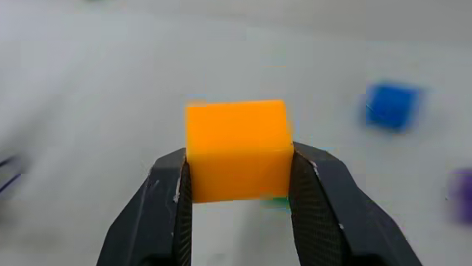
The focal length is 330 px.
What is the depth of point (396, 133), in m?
0.225
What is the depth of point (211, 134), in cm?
9.0
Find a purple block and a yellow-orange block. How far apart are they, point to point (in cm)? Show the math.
Purple block: pixel (464, 192), depth ≈ 19.2 cm
Yellow-orange block: pixel (237, 149), depth ≈ 8.7 cm
Gap across the image ≈ 15.0 cm
Depth gap = 19.2 − 8.7 = 10.5 cm
Total distance = √(gap across the image² + depth gap²) = √(15.0² + 10.5²) = 18.3 cm
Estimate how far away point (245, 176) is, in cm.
8.9
